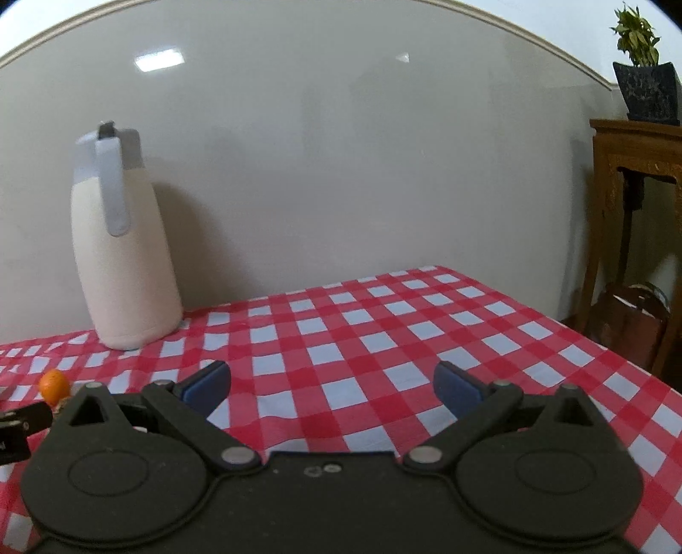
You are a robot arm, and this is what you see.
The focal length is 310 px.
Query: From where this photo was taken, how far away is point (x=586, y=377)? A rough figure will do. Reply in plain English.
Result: The range from the camera to point (x=586, y=377) is 8 in.
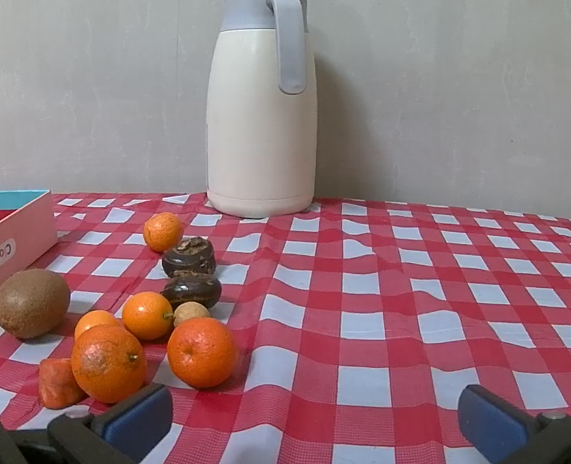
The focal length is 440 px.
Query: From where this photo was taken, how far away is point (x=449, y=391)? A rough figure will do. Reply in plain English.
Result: The range from the camera to point (x=449, y=391) is 9 in.
